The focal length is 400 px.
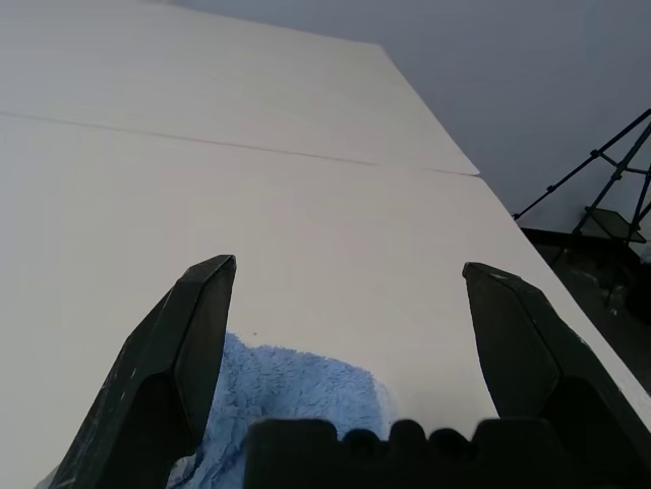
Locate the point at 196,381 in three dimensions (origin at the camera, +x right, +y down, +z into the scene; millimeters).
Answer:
(-26, 30, 86)

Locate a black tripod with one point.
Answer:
(610, 183)

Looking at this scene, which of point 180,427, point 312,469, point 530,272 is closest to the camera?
point 312,469

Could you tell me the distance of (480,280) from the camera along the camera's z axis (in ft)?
0.37

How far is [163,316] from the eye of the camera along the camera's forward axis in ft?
0.28

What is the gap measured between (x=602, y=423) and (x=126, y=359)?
0.09 metres

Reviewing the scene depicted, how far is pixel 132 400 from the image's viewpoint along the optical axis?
66 mm

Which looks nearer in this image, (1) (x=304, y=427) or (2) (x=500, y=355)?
(1) (x=304, y=427)

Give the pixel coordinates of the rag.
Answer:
[290, 391]

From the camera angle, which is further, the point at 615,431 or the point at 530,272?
the point at 530,272

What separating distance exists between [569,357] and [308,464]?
5.7cm

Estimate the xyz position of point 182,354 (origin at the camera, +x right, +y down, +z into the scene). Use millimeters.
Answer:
(-26, 21, 77)

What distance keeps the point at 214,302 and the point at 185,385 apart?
2.6 centimetres

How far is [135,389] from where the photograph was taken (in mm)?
68

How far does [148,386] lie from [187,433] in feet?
0.06

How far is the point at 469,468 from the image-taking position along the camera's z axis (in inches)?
2.22

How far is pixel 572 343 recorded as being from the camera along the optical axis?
82mm

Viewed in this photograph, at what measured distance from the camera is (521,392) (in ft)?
0.29

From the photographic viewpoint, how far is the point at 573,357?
0.08 m
